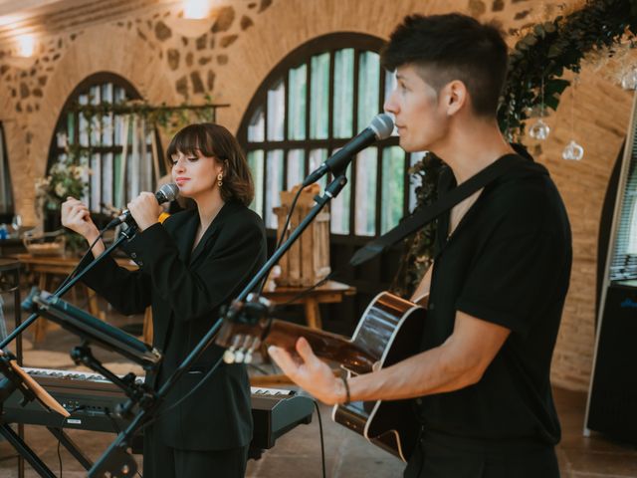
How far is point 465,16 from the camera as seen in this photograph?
54.7 inches

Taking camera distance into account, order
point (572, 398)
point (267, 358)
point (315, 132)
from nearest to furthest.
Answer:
1. point (572, 398)
2. point (267, 358)
3. point (315, 132)

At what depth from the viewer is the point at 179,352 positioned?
208 centimetres

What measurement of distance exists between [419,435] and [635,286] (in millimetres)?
2992

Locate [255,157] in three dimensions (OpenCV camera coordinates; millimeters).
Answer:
(-643, -825, 7809)

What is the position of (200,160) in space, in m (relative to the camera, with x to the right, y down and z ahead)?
(-0.34, -0.23, 2.22)

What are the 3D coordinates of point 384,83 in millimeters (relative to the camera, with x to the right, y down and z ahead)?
(564, -1327, 6539)

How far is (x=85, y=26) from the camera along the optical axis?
9.88 m

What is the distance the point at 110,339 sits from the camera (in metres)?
1.45

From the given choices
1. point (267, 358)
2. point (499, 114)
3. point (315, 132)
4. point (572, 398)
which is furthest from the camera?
point (315, 132)

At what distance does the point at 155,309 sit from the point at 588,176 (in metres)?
3.67

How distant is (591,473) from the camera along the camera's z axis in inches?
146

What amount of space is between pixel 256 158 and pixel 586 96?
12.1 feet

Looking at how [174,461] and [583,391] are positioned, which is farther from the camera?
[583,391]

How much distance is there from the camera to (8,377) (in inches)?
73.9

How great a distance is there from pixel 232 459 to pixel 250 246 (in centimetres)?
59

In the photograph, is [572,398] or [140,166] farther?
[140,166]

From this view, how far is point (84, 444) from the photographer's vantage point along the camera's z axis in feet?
13.6

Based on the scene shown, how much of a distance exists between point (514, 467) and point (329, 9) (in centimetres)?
589

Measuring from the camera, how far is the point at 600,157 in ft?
16.3

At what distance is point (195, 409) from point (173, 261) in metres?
0.40

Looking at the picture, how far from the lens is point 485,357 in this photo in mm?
1296

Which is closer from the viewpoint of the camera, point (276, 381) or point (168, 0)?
point (276, 381)
